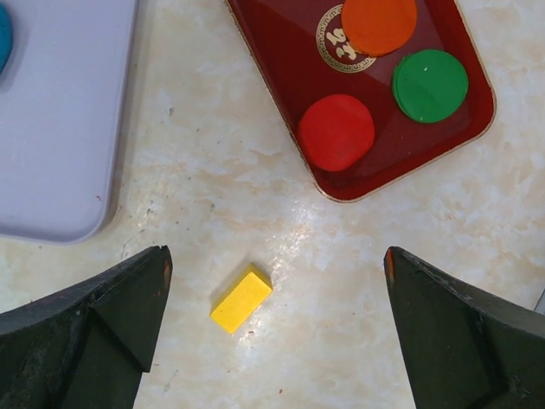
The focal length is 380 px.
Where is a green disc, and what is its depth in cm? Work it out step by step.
Pixel: (431, 76)
Edges: (403, 111), (455, 59)
Size in pixels = √((455 − 403)² + (111 − 59)²) = 74 px
Physical size ≈ 6.2 cm
Depth = focal length × physical size ÷ size in pixels = 380 × 6.2 ÷ 74 = 31.8 cm
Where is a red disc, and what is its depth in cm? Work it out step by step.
Pixel: (336, 123)
Edges: (305, 156), (366, 107)
Size in pixels = √((366 − 305)² + (156 − 107)²) = 78 px
Physical size ≈ 6.5 cm
Depth = focal length × physical size ÷ size in pixels = 380 × 6.5 ÷ 78 = 31.7 cm
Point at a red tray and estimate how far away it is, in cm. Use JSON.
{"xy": [310, 67], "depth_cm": 30.8}
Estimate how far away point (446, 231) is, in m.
0.337
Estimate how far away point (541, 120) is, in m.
0.336
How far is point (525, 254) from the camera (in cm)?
34.7
